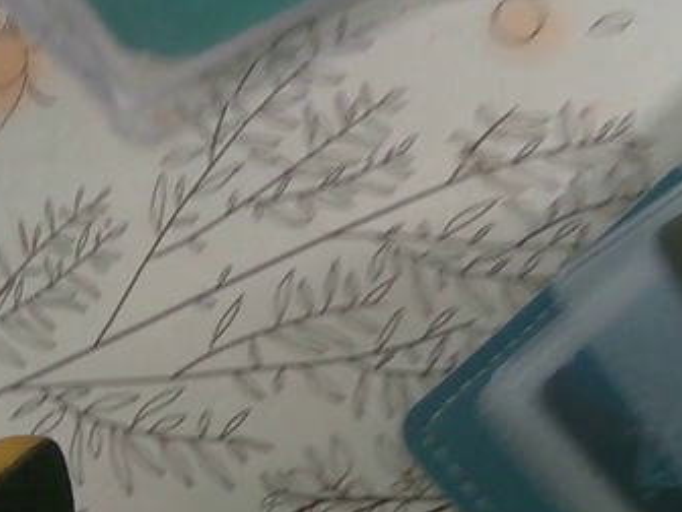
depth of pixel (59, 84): 5 inches
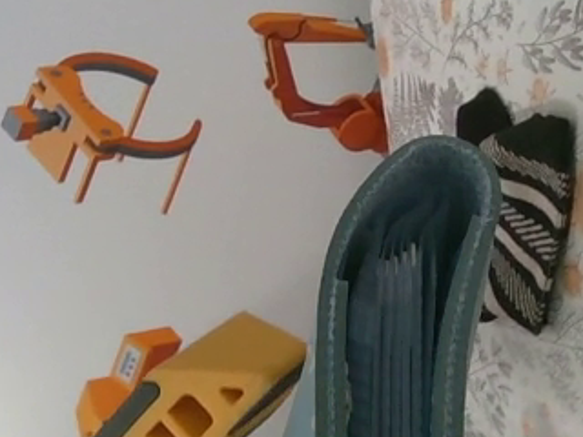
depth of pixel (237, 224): 30 inches
